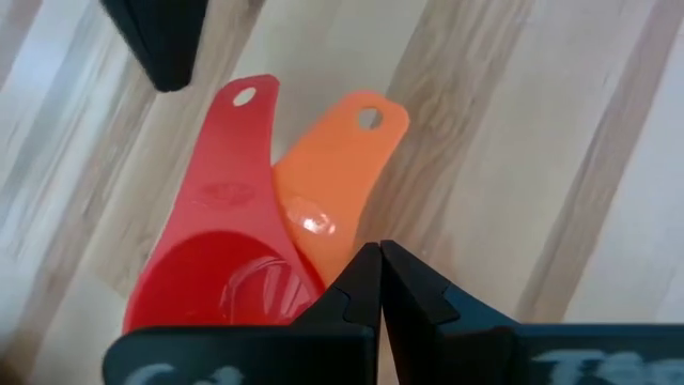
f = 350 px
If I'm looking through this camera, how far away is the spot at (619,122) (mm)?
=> The spot at (619,122) sits about 171 millimetres away.
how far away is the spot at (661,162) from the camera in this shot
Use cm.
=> Looks like 16.4 centimetres.
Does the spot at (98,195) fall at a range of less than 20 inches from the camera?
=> yes
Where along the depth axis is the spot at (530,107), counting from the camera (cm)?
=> Roughly 18.0 centimetres from the viewpoint.
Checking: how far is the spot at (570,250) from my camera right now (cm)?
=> Maybe 16.8 centimetres.
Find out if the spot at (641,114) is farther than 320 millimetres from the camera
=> no
